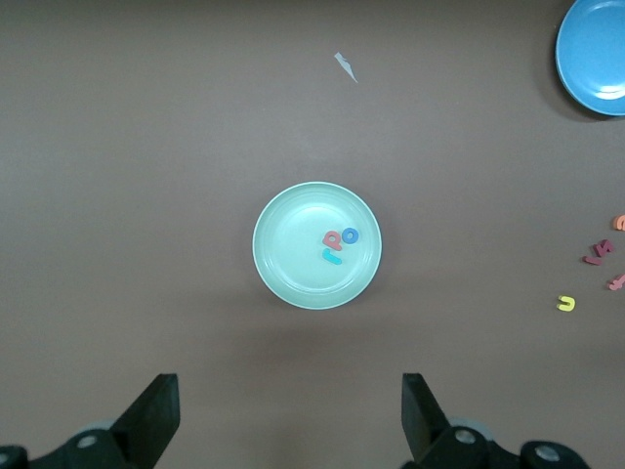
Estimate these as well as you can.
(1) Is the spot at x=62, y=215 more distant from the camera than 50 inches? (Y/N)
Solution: N
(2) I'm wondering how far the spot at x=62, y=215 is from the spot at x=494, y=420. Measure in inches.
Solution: 31.0 inches
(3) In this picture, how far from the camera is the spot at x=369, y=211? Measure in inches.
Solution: 22.4 inches
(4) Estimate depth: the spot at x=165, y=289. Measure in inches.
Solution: 24.1 inches
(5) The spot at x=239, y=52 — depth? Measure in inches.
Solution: 22.7 inches
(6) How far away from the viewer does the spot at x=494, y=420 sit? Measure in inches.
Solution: 25.0 inches
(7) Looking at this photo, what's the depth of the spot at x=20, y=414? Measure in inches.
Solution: 24.8 inches
